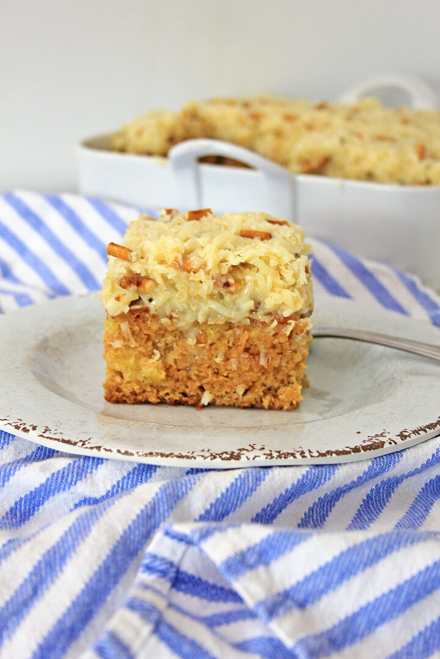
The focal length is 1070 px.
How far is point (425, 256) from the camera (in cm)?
47.8
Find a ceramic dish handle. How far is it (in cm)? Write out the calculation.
Position in the image: (217, 147)
Opposite edges: (168, 159), (292, 190)
Size in pixels = √((292 − 168)² + (190 − 159)²) = 128 px
True size ≈ 5.8 cm
Depth = focal length × true size ÷ size in pixels = 1070 × 5.8 ÷ 128 = 48.5 cm
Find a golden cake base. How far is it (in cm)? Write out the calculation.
Position in the image: (205, 362)
Opposite edges: (106, 359), (304, 367)
Size in pixels = √((304 − 106)² + (367 − 359)²) = 198 px
True size ≈ 6.7 cm
Depth = focal length × true size ÷ size in pixels = 1070 × 6.7 ÷ 198 = 36.2 cm
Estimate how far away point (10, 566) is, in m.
0.29
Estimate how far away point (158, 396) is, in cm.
36.4
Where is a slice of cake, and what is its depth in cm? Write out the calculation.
Position in the image: (208, 312)
Opposite edges: (105, 327), (310, 294)
Size in pixels = √((310 − 105)² + (327 − 294)²) = 208 px
True size ≈ 6.9 cm
Depth = focal length × true size ÷ size in pixels = 1070 × 6.9 ÷ 208 = 35.5 cm
